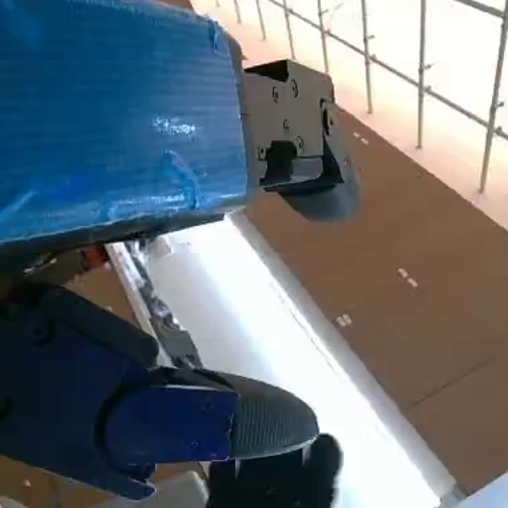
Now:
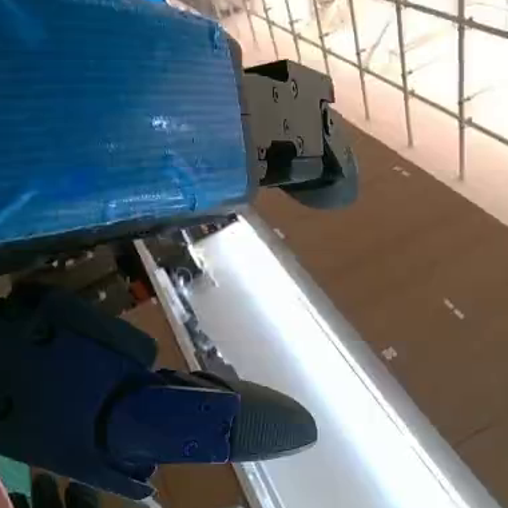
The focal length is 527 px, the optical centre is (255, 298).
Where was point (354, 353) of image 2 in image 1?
[310, 320]
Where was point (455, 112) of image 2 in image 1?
[415, 80]
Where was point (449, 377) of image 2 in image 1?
[402, 344]
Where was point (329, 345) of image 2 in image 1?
[285, 312]
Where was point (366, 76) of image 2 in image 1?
[328, 39]
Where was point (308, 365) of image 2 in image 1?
[264, 332]
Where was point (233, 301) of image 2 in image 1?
[189, 267]
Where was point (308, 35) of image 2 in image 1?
out of view
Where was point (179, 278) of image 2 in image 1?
[134, 243]
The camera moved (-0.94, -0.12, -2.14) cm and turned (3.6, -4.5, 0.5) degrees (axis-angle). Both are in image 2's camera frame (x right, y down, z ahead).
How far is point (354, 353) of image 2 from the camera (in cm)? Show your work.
Same point in image 1: (310, 320)
Lens distortion: small
Corrected for the turn = (310, 320) rotated by (-3.6, 4.5, -0.5) degrees = (353, 353)
Shift in x = 353 - 354 = -1 px, too small to triangulate
Depth ≈ 245.0 cm
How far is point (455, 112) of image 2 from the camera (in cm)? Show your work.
Same point in image 1: (415, 80)
Lens distortion: small
Corrected for the turn = (415, 80) rotated by (-3.6, 4.5, -0.5) degrees = (455, 111)
Shift in y = 111 - 112 = -1 px, too small to triangulate
Depth ≈ 343.5 cm
